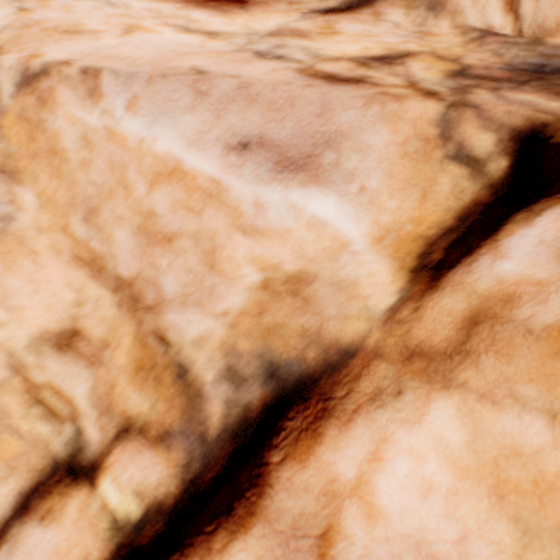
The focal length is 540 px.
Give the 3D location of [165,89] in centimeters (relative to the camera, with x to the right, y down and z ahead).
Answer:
(-85, -147, 411)

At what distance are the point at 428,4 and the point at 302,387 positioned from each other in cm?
374

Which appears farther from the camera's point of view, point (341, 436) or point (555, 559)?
point (341, 436)

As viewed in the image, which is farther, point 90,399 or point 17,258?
point 17,258

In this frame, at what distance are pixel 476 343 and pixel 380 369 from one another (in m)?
0.46

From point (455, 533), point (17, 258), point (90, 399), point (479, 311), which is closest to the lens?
point (455, 533)

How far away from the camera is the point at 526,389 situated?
208cm

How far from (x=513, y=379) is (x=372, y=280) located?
1.02 m

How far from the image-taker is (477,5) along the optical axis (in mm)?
4158

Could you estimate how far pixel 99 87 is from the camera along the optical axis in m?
4.38

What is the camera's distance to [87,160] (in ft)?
14.3

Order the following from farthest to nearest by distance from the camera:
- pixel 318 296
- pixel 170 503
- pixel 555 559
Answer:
pixel 318 296, pixel 170 503, pixel 555 559

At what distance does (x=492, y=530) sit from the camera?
193 cm

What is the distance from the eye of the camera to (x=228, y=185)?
12.5 ft

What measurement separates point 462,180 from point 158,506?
235 centimetres

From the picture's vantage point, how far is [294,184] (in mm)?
3603

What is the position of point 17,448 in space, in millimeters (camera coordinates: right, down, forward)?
(-1515, 956, 3681)

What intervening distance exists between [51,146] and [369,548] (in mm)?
3799

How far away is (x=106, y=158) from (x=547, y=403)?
3531mm

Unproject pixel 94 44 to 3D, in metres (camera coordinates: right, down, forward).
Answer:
(-1.66, -2.16, 4.95)

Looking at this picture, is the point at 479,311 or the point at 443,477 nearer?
the point at 443,477

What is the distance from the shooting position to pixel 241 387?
9.81ft

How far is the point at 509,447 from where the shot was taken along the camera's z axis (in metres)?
2.01
